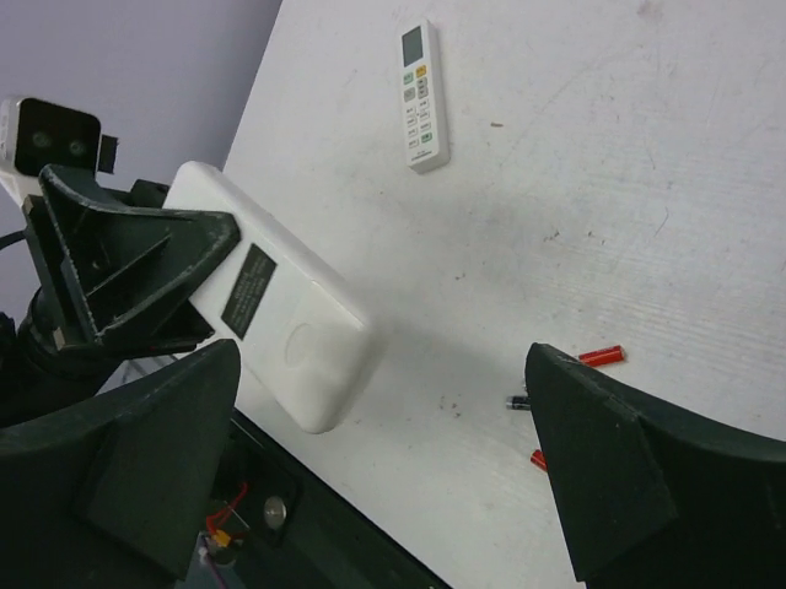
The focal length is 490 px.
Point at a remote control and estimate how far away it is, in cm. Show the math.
Location: (426, 150)
Opposite edges: (400, 97), (442, 94)
Apparent span = sqrt((442 - 400)^2 + (97 - 94)^2) = 42 px
Real span: about 3.9 cm
Depth = focal length * real span / apparent span = 490 * 3.9 / 42 = 45.5 cm
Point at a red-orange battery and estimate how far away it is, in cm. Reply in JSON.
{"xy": [612, 355], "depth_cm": 30.3}
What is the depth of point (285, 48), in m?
0.618
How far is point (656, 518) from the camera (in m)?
0.079
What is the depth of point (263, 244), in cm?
18.6
